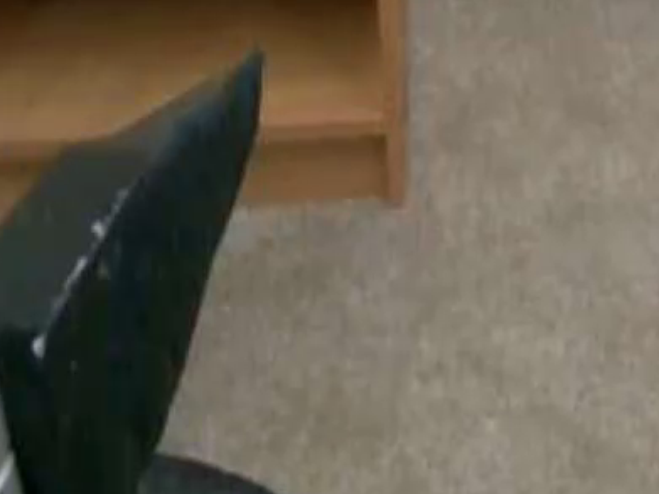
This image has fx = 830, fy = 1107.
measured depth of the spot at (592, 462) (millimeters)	532
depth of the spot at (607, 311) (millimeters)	605
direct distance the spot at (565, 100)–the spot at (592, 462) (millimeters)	316
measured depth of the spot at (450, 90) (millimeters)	788
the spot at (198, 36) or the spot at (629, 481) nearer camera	spot at (629, 481)
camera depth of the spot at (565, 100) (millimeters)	763
